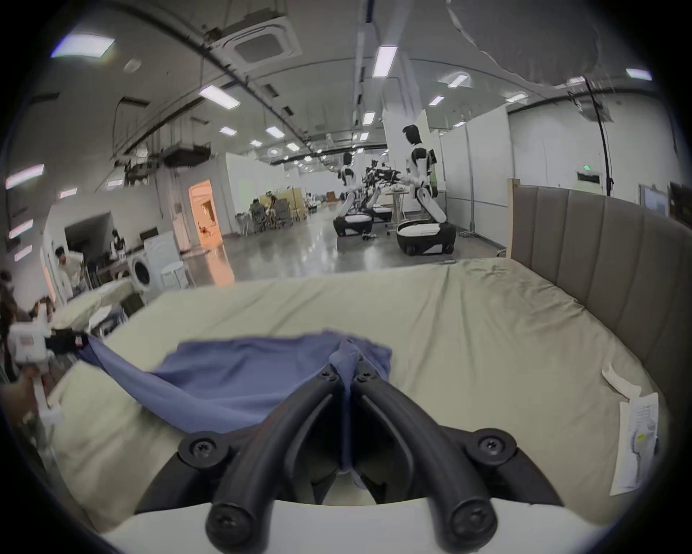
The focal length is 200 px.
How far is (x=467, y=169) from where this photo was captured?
8.490ft

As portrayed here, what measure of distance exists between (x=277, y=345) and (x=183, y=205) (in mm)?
8881

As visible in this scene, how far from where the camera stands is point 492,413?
22.6cm

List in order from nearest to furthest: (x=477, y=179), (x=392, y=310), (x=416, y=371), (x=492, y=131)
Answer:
(x=416, y=371)
(x=392, y=310)
(x=492, y=131)
(x=477, y=179)

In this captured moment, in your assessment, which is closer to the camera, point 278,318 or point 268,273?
point 278,318

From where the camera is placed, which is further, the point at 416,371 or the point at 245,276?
the point at 245,276

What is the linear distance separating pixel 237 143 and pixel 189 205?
314.0 centimetres

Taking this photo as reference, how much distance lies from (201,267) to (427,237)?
168.02 inches

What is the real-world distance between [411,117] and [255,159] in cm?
610.1

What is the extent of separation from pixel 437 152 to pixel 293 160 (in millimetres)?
5690

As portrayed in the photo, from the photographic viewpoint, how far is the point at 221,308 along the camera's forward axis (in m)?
0.688

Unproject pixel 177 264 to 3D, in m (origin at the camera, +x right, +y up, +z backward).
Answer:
(-1.947, 0.150, -1.851)

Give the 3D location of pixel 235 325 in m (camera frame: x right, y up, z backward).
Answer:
(-0.345, -0.151, -0.574)

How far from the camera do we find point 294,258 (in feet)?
10.312

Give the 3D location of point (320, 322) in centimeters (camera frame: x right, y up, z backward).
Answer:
(-7.0, -12.5, -54.9)

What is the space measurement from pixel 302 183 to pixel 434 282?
780.0cm

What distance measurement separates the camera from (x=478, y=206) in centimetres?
257.5

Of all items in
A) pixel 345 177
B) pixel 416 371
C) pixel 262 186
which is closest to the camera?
pixel 416 371

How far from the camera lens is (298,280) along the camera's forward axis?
85.7 centimetres

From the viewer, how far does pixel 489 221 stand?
236.3 cm

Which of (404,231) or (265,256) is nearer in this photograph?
(404,231)

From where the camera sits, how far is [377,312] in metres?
0.562

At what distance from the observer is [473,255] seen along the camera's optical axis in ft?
7.022
